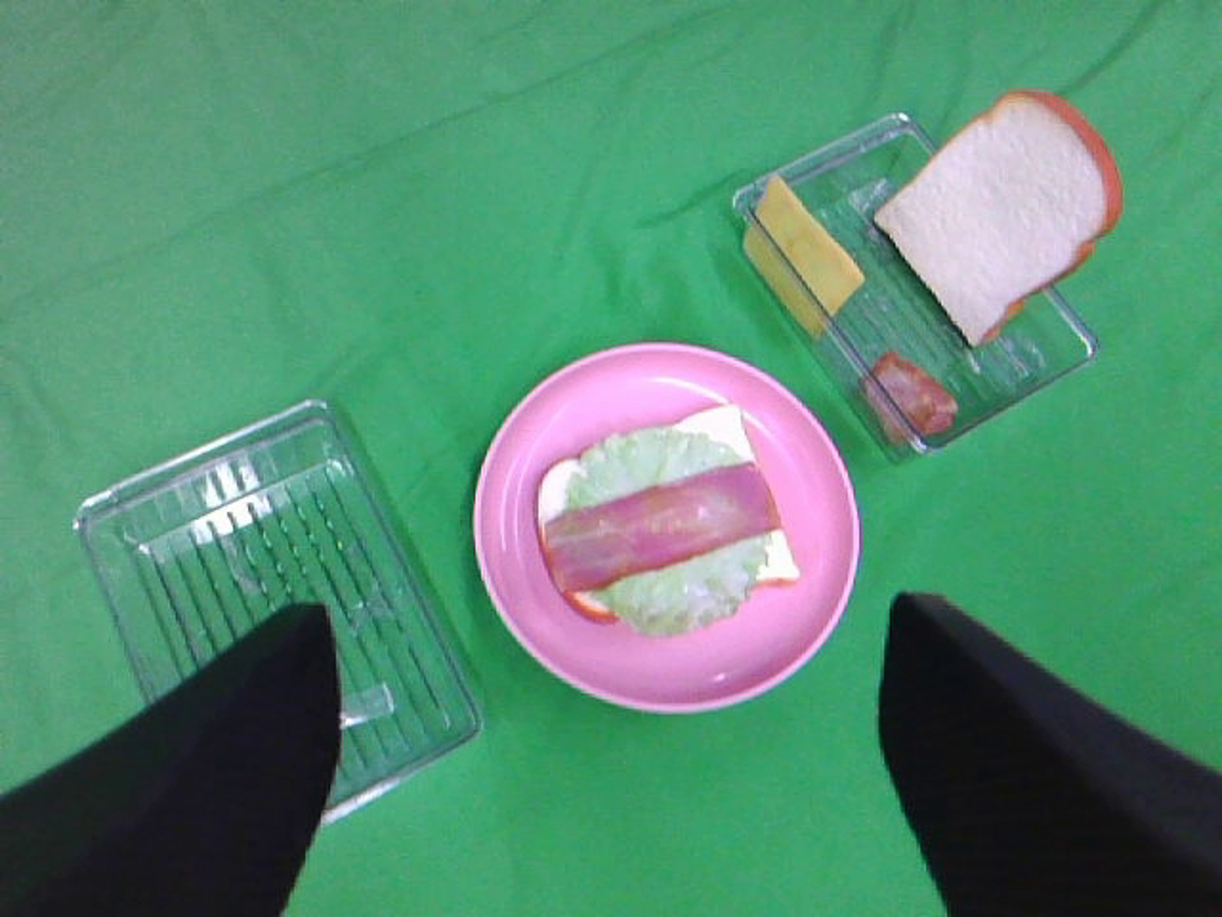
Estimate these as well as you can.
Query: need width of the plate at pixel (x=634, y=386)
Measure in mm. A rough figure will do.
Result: 205 millimeters.
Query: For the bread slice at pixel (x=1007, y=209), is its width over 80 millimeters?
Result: Yes.
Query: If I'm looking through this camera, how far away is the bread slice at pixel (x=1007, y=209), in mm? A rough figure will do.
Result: 546 millimeters.
